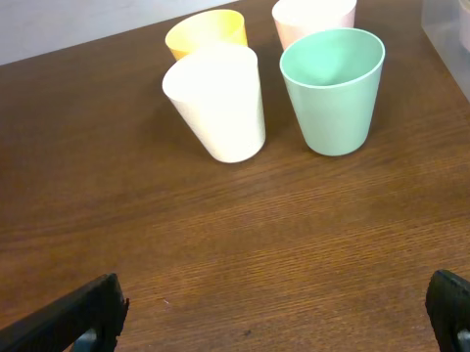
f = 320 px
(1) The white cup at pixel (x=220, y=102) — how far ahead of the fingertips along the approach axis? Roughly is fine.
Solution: 16 cm
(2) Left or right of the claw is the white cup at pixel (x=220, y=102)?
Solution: Left
